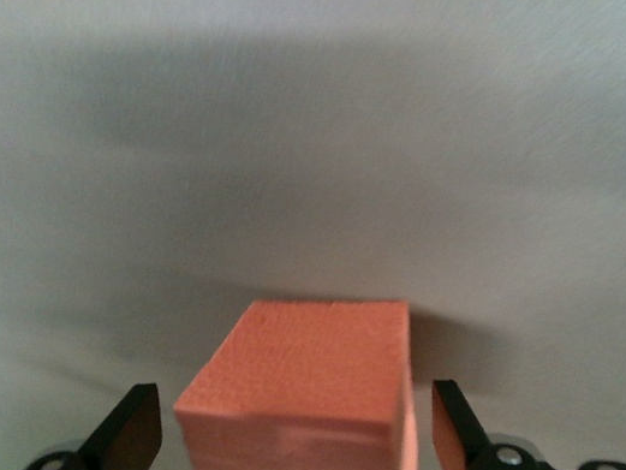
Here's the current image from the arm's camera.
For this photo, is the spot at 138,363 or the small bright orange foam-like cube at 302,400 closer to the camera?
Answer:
The small bright orange foam-like cube at 302,400, by the look of it.
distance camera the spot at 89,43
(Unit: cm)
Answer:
I'd say 16.2 centimeters.
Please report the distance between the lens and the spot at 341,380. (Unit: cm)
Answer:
The depth is 13.4 centimeters.
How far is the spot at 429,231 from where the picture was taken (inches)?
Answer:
The spot at 429,231 sits about 6.0 inches away.
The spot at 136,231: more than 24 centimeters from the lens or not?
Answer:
No
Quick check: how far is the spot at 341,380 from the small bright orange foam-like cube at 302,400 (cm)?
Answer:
Straight line: 1.3 centimeters.
